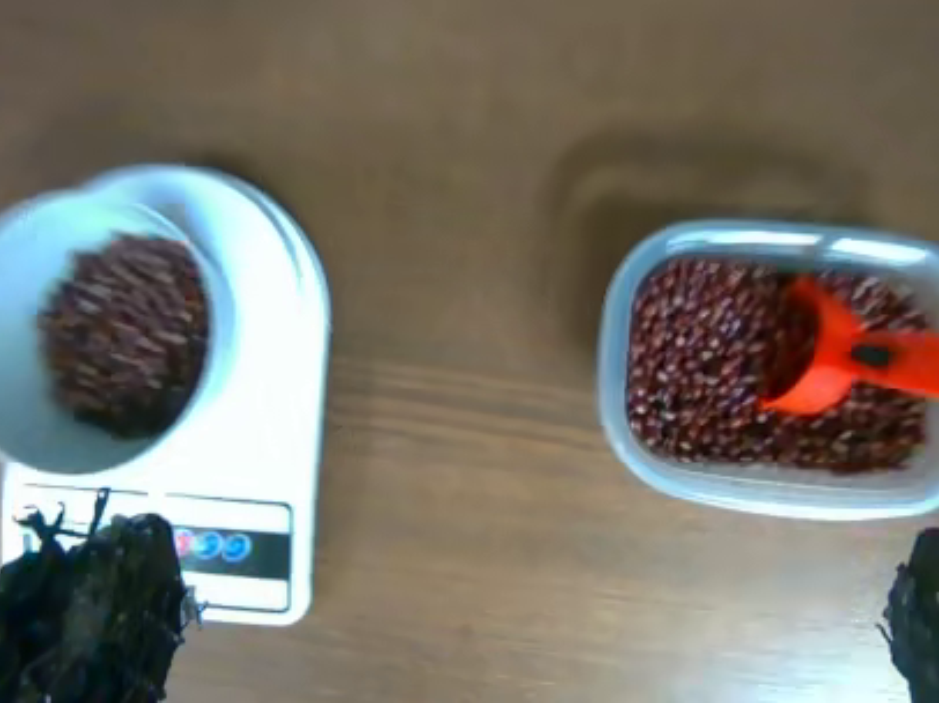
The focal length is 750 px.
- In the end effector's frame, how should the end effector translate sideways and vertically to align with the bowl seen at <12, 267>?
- 24.1 cm left, then 5.9 cm down
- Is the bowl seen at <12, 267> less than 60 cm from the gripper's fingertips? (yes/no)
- yes
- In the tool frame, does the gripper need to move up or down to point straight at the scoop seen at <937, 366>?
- down
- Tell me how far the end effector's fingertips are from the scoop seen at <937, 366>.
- approx. 21.3 cm
